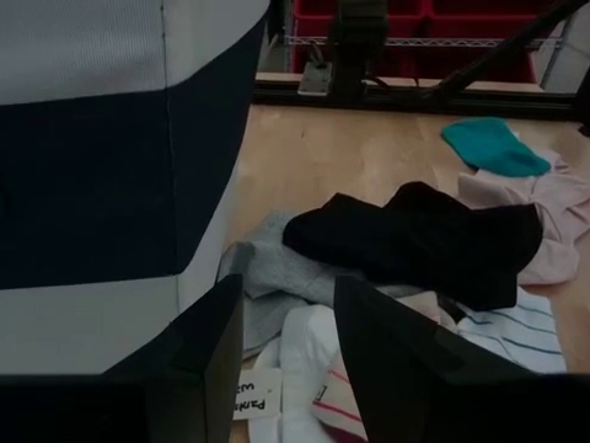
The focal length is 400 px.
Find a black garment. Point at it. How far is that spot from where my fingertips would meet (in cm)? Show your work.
Where the fingertips would meet: pixel (292, 296), depth ≈ 11.0 cm
Black garment: pixel (433, 245), depth ≈ 32.6 cm
Forward = object depth − fingertip depth = 32.6 − 11.0 = 21.6 cm
Right of the fingertips ≈ 13.6 cm
Down from the fingertips ≈ -0.3 cm
Distance = √(forward² + right² + down²) = √(21.6² + 13.6² + (-0.3)²) = 25.5 cm
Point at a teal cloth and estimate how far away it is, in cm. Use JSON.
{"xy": [482, 140], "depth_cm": 53.4}
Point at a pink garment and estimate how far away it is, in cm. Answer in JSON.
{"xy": [567, 201], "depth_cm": 42.3}
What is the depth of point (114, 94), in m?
0.094
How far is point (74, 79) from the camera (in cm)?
9.0
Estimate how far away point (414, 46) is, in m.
1.706
